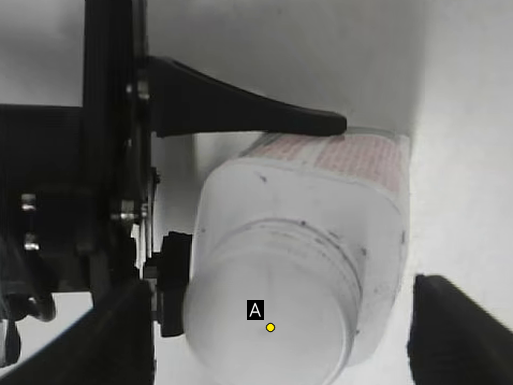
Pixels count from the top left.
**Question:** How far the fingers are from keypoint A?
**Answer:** 1.6 cm

